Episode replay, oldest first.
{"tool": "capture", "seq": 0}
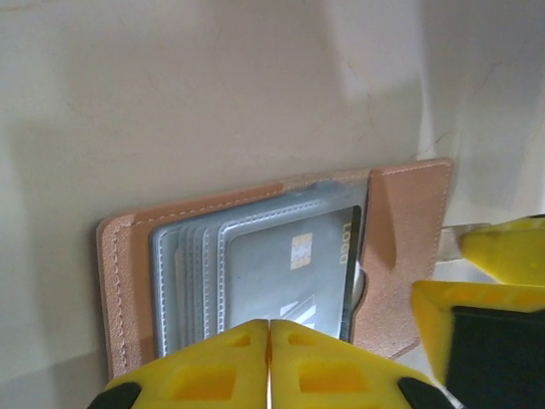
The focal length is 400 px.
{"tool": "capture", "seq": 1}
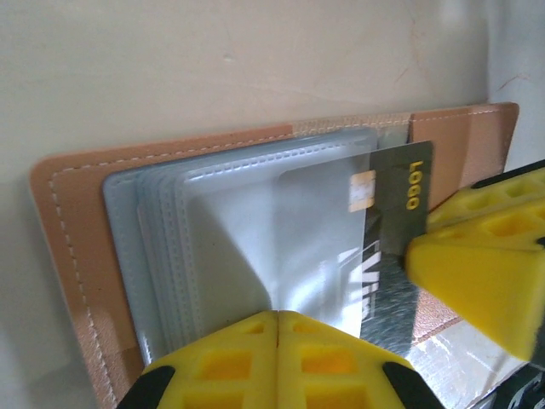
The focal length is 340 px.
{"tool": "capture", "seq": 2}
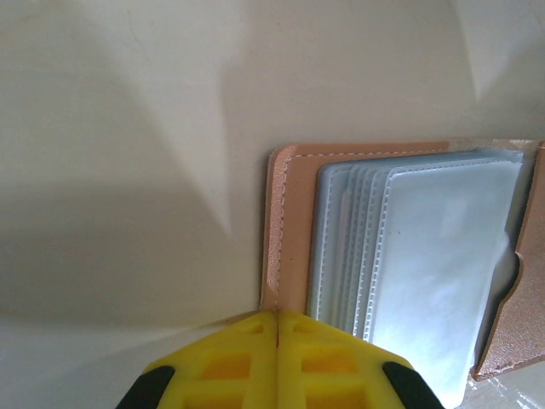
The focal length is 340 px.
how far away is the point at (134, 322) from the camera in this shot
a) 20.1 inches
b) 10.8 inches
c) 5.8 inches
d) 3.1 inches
d) 3.1 inches
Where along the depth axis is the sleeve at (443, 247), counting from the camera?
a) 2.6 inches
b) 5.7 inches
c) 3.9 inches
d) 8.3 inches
c) 3.9 inches
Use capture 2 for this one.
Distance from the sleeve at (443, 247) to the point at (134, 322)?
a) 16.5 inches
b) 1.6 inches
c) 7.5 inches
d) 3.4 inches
d) 3.4 inches
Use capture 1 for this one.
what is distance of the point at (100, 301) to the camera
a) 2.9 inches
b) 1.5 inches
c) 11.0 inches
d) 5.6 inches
a) 2.9 inches
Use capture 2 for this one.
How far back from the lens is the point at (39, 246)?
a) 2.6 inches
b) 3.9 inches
a) 2.6 inches
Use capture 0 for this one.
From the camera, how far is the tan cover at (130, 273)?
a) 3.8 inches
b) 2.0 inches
a) 3.8 inches
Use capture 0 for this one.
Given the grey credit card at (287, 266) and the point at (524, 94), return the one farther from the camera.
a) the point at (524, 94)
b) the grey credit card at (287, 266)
a) the point at (524, 94)
